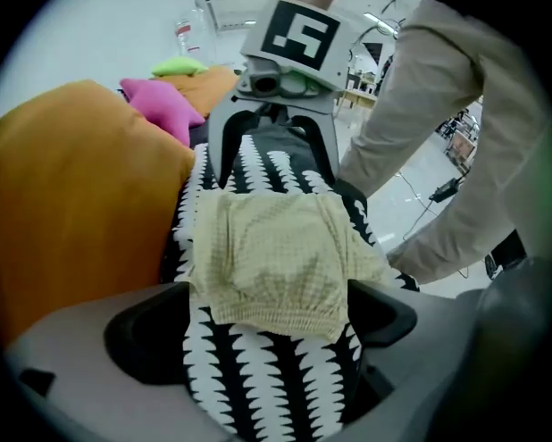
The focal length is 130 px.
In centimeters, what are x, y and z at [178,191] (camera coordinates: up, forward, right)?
(5.4, 21.5, -18.1)

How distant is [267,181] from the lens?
262 mm

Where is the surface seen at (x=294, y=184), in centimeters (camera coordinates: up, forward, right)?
(7.3, 26.3, 3.7)

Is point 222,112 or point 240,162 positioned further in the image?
point 240,162

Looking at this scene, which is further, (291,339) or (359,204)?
(359,204)

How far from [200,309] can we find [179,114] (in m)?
0.60

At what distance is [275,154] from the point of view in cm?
33.0

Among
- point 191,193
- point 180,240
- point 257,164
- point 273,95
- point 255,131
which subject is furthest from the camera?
point 255,131

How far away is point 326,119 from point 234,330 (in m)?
0.25

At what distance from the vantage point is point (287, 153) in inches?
13.17

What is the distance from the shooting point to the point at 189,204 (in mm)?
208

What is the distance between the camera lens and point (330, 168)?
11.2cm

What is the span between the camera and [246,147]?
359mm

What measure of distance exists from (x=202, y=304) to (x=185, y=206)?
0.16m

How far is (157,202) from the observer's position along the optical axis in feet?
0.54

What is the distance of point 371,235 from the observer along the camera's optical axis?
0.22 meters

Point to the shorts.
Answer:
(274, 260)

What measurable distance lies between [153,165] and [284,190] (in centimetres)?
23.6
